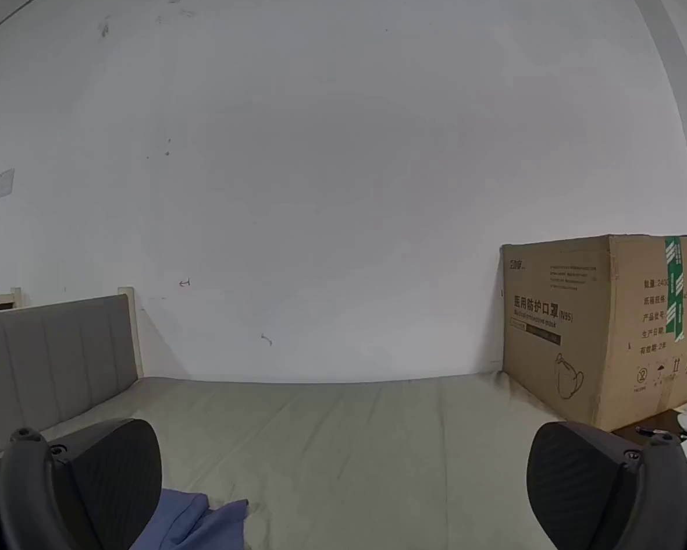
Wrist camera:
The distance from the camera to the spot at (406,241) is 1.205 metres.
The depth of the spot at (493,131) exceeds that of the spot at (365,539) by 0.752 metres.
The distance from the camera to the spot at (268,91) comes out to 1.193 metres.
In this image, the depth of the spot at (384,121) is roughly 1.187 metres.
In camera coordinates, the spot at (465,269) has a depth of 1.203 metres.
The spot at (406,241) lies at a distance from the spot at (465,269) of about 0.250 metres.
